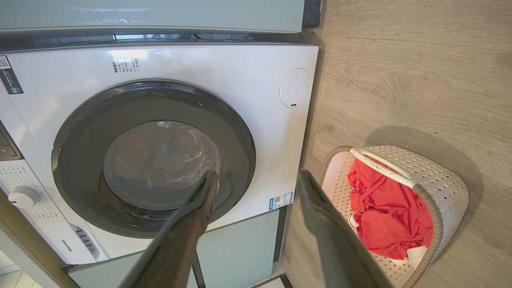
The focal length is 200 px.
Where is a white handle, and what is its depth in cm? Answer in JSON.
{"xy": [360, 152], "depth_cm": 34.8}
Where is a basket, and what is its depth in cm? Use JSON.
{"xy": [434, 182], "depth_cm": 29.0}
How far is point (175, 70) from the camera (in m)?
0.45
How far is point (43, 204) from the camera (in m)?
0.47
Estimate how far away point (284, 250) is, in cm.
109.1
